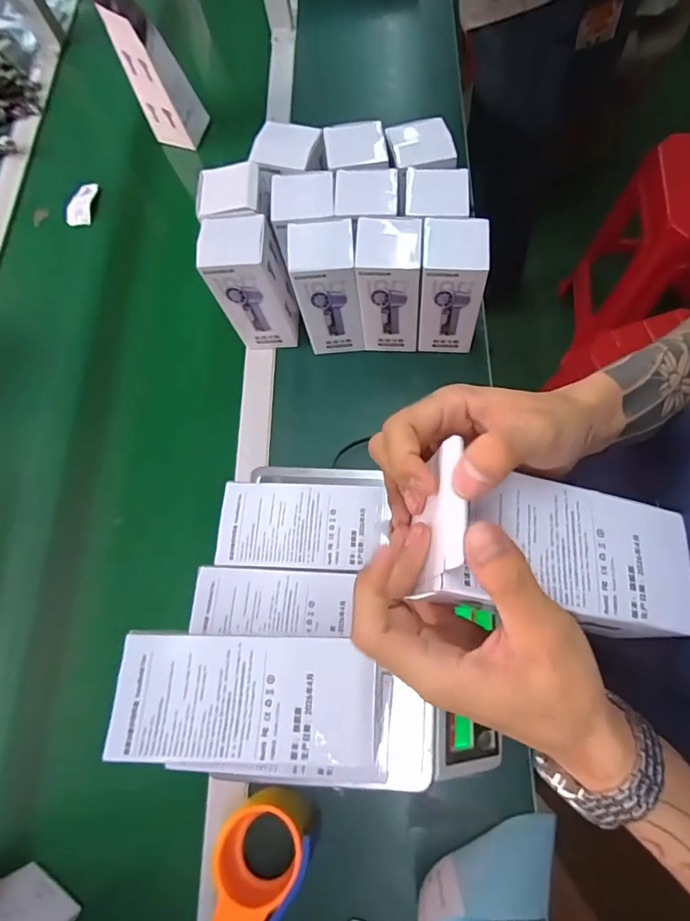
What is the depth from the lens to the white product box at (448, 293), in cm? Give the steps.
Opposite edges: (459, 218), (453, 353)
Physical size across the line of sight ≈ 16.8 cm
Size in pixels = √((459 - 453)² + (353 - 218)²) = 135 px
Focal length ≈ 470 px
Distance = focal length × physical size / size in pixels = 470 × 16.8 / 135 = 58.5 cm
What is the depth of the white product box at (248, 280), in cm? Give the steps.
Opposite edges: (223, 217), (269, 348)
Physical size across the line of sight ≈ 17.4 cm
Size in pixels = √((269 - 223)² + (348 - 217)²) = 139 px
Distance = focal length × physical size / size in pixels = 470 × 17.4 / 139 = 58.8 cm
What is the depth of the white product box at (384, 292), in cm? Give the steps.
Opposite edges: (389, 219), (385, 351)
Physical size across the line of sight ≈ 16.5 cm
Size in pixels = √((389 - 385)² + (351 - 219)²) = 132 px
Distance = focal length × physical size / size in pixels = 470 × 16.5 / 132 = 58.8 cm
